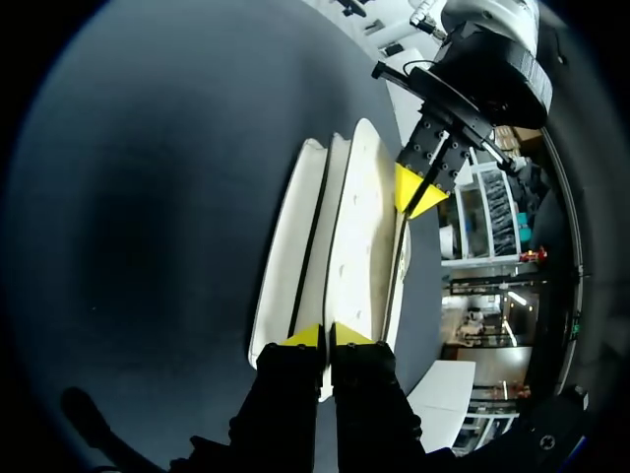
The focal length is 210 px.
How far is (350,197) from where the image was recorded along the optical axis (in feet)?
0.443

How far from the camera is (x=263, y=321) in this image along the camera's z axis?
13.3cm

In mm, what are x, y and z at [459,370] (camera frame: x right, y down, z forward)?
(382, 357, 429)

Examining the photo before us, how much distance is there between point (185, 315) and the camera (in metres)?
0.098

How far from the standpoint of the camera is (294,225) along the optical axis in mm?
157

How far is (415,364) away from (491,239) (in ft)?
7.362

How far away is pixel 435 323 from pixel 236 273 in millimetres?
577

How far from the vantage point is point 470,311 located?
2.696 m

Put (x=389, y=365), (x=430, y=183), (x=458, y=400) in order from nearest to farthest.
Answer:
(x=389, y=365) < (x=430, y=183) < (x=458, y=400)

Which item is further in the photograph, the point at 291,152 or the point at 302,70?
the point at 302,70

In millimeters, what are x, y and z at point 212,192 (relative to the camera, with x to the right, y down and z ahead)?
(-74, -34, 119)

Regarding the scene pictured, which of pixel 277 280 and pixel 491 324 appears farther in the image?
pixel 491 324

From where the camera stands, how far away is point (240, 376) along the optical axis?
0.117m

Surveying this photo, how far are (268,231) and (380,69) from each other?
152 millimetres

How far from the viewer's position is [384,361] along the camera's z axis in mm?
74

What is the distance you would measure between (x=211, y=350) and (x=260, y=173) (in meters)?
0.130

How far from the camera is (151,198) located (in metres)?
0.087

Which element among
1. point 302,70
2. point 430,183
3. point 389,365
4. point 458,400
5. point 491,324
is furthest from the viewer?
point 491,324

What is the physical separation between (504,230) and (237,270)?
2633 millimetres

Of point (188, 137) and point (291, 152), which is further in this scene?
point (291, 152)

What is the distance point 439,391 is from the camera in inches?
13.37

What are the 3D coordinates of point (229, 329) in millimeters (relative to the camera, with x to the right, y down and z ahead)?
(-63, 55, 119)

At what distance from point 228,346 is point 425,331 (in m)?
0.463
